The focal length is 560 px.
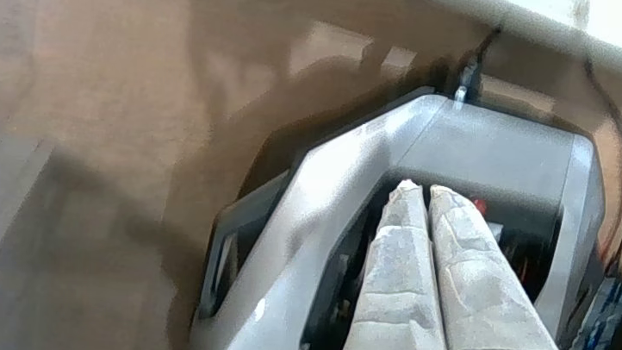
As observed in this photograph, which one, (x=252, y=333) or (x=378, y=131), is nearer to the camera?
(x=378, y=131)

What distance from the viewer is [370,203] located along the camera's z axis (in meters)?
0.670

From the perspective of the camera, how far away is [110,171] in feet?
2.843

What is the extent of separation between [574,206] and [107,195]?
2.206ft

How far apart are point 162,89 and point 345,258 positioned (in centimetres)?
35.8

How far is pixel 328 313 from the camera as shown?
0.737 meters

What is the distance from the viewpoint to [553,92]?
915mm

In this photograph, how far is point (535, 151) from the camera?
2.190ft

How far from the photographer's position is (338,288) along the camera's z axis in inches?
28.27

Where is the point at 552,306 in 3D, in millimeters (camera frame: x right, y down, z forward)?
(355, 192, 780)

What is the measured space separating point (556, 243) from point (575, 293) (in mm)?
109

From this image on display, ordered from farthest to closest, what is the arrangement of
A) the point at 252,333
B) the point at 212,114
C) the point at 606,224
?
the point at 606,224 > the point at 212,114 > the point at 252,333

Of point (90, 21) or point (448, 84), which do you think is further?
point (90, 21)

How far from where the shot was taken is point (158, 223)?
0.901 metres

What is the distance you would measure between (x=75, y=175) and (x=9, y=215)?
0.216m

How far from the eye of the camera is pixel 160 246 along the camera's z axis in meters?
0.920

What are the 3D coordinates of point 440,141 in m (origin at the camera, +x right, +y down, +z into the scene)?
(0.150, -0.038, 0.646)

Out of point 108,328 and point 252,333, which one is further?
point 108,328

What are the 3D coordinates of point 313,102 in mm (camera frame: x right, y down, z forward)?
(5, -107, 865)

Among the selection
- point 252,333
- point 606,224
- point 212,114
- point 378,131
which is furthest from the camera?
point 606,224

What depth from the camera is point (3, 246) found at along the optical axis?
0.613 m

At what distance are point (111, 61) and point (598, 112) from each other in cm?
77.6

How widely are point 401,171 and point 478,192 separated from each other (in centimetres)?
11.1
